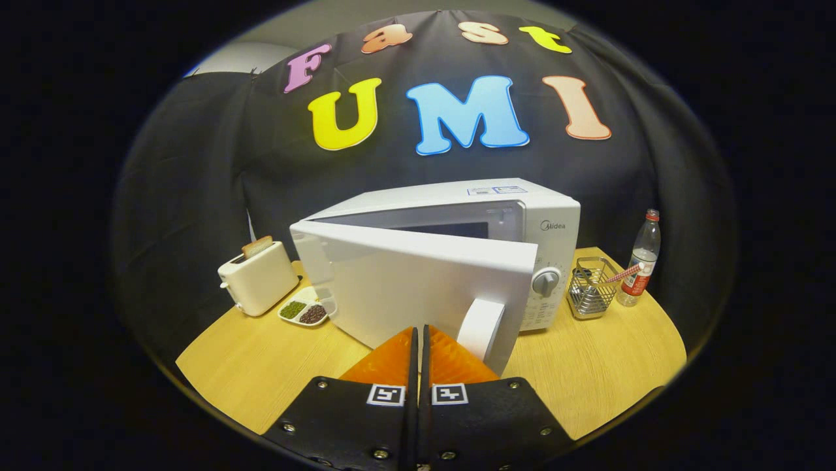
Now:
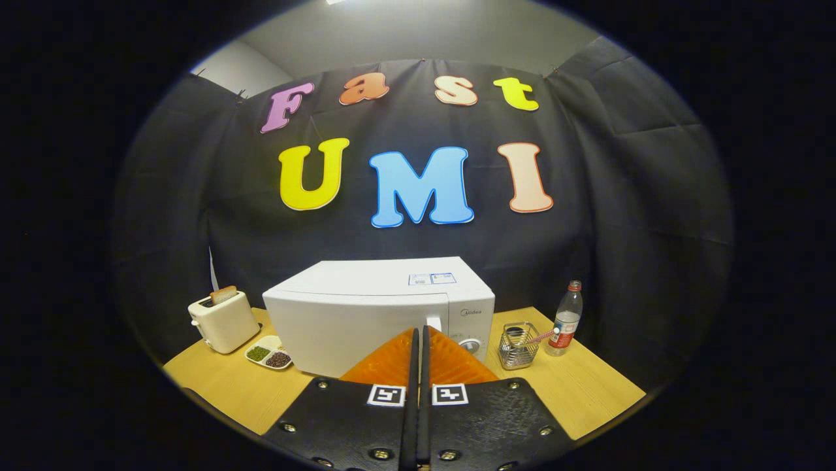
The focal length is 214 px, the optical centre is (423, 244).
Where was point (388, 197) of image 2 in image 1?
[432, 124]
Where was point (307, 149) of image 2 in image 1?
[337, 94]
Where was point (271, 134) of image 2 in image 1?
[295, 91]
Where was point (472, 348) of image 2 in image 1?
[552, 281]
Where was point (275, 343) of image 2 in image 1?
[312, 295]
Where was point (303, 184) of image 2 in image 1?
[338, 125]
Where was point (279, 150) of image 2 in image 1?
[307, 101]
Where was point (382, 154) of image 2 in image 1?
[419, 86]
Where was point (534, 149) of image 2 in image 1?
[580, 83]
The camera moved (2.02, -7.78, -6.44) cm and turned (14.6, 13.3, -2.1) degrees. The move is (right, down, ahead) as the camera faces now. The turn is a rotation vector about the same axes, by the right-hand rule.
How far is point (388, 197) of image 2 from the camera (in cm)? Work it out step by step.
In image 1: (432, 124)
Lens distortion: too large to triangulate
Depth ~ 69.2 cm
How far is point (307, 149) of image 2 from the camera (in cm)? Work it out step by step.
In image 1: (337, 94)
Lens distortion: too large to triangulate
Depth ~ 68.4 cm
